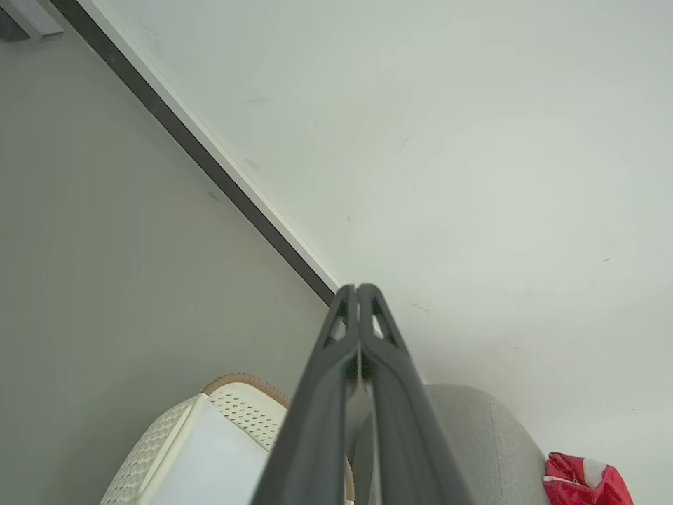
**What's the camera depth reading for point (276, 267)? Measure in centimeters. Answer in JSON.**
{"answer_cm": 79.3}

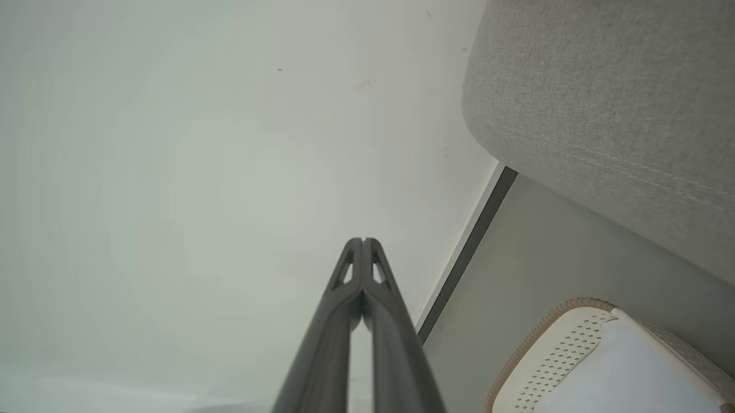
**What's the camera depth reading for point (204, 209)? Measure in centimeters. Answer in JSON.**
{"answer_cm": 64.9}

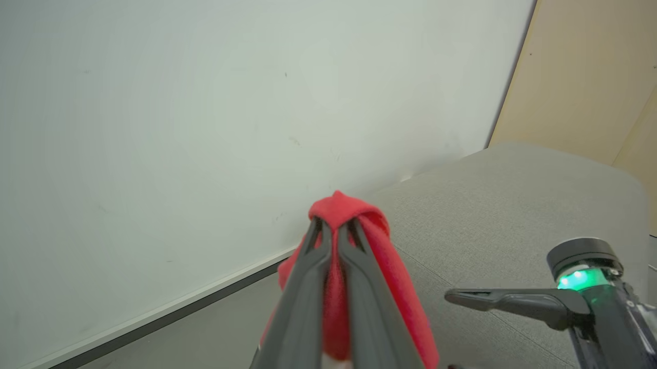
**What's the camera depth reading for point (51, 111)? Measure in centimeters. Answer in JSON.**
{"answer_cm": 37.2}

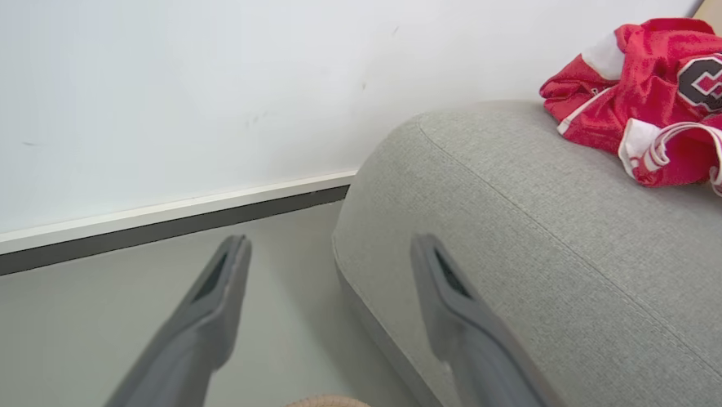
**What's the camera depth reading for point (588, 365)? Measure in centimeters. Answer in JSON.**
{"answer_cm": 32.3}

